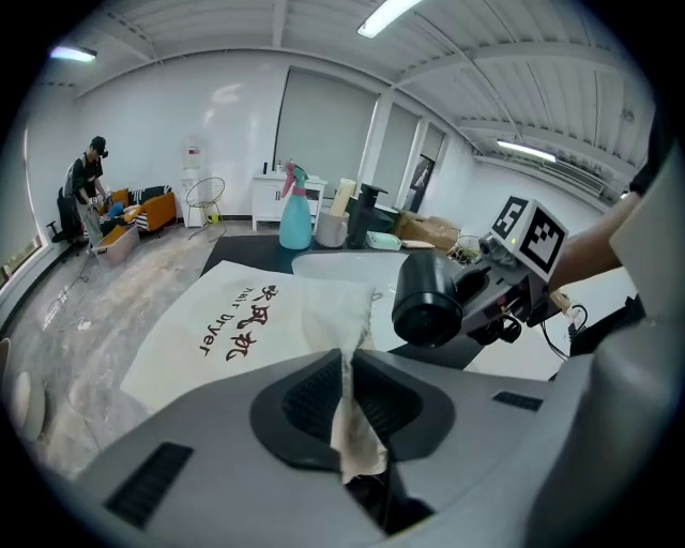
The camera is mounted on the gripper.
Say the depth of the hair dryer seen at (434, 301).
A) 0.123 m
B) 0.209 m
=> A)
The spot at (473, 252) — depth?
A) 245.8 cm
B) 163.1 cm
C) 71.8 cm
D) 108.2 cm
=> A)
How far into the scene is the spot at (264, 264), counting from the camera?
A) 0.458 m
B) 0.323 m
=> B)
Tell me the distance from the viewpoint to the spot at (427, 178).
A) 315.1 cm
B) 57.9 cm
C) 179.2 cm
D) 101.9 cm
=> A)
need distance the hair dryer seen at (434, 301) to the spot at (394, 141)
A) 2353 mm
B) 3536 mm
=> B)
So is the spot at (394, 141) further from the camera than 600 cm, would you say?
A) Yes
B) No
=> B)
